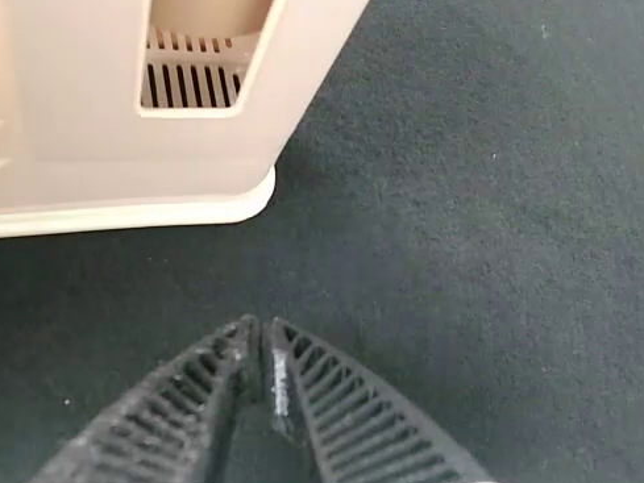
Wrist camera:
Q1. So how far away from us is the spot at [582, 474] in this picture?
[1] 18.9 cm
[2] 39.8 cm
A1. 1

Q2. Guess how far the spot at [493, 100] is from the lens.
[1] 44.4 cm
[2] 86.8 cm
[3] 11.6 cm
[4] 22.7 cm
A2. 4

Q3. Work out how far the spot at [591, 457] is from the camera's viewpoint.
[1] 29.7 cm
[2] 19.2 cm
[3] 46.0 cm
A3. 2

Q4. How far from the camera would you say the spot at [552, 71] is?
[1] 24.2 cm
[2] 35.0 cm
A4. 1

